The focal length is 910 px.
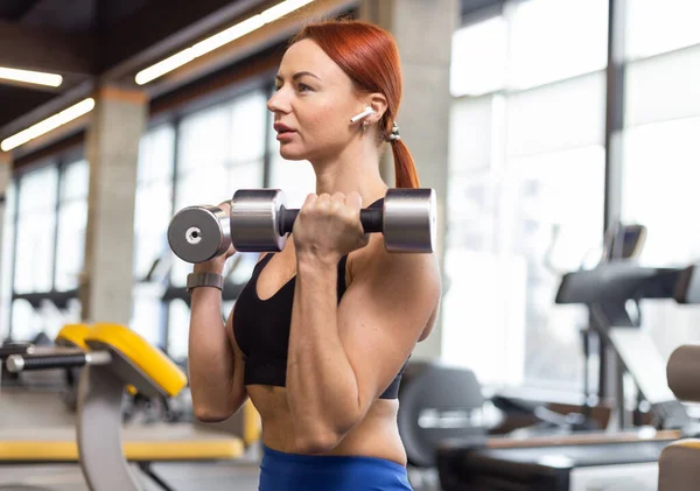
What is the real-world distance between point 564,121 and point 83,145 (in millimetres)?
11080

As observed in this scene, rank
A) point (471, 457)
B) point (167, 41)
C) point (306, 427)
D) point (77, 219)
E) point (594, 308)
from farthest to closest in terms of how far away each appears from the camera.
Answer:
point (77, 219)
point (167, 41)
point (594, 308)
point (471, 457)
point (306, 427)

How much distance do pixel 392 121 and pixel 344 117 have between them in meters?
0.11

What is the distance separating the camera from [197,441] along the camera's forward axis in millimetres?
3688

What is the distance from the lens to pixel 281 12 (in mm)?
6652

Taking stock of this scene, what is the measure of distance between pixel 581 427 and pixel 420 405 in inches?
50.7

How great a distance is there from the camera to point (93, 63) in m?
10.0

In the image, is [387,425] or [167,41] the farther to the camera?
[167,41]

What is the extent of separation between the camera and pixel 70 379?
703 cm

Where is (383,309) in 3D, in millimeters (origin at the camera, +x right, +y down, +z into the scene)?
(46, 89, 1254)

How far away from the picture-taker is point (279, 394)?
1343 millimetres

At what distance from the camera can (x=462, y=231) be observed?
8.55 m

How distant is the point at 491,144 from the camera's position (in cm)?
830

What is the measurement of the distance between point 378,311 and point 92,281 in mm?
9458

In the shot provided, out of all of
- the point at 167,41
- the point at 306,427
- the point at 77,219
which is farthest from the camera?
the point at 77,219

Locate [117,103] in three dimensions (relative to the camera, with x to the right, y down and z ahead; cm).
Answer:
(-265, -162, 1033)

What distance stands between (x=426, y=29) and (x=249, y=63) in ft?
18.6

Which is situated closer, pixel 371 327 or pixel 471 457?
pixel 371 327

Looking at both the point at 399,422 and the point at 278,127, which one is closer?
the point at 278,127

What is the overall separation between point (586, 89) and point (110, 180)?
565cm

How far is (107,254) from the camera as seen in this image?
33.6ft

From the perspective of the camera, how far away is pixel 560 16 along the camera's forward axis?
750 centimetres

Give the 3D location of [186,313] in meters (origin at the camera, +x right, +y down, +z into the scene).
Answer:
(-2.21, 0.91, 12.25)
